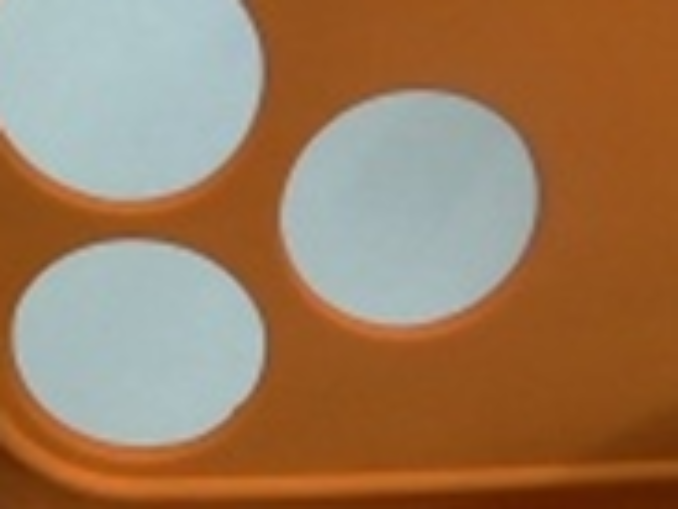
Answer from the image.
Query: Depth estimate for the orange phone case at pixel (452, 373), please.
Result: about 8.1 centimeters
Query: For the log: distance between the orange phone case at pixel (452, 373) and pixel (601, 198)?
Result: about 1.6 centimeters
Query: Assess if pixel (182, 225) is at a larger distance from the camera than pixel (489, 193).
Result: no
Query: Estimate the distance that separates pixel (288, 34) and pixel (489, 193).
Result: about 24.1 centimeters
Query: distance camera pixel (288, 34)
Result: about 7.0 centimeters
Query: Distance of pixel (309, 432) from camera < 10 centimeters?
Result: yes
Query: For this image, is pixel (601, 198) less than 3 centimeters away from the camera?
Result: no
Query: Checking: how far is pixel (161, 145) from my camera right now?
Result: about 28.9 centimeters
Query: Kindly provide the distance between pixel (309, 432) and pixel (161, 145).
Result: about 21.6 centimeters
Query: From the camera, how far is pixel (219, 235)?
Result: about 7.5 centimeters
